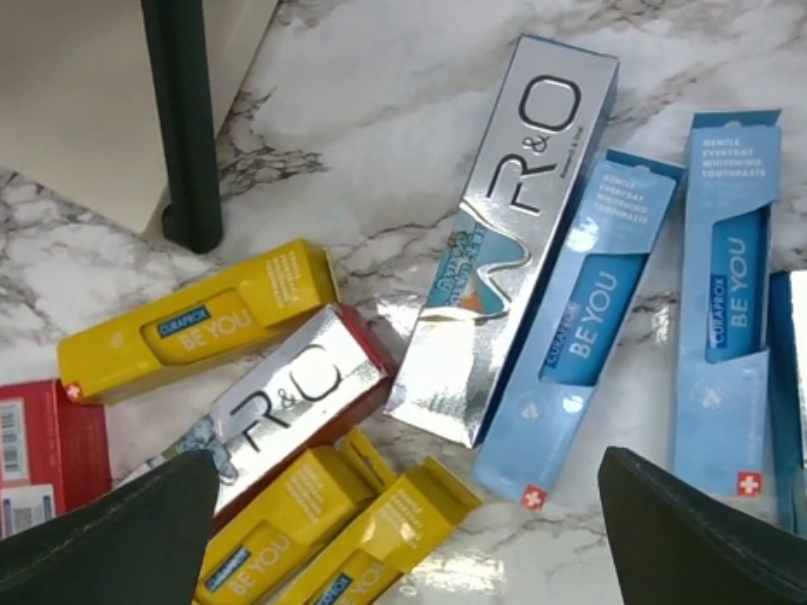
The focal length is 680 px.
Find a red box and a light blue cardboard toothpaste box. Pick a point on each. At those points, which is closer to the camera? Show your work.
Red box: at (52, 467), depth ≈ 36.6 cm
Light blue cardboard toothpaste box: at (628, 192), depth ≈ 30.2 cm
Depths: 30.2 < 36.6
Closer to the camera: light blue cardboard toothpaste box
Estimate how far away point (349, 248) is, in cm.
36.7
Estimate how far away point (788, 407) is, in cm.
28.7
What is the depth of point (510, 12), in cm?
34.7
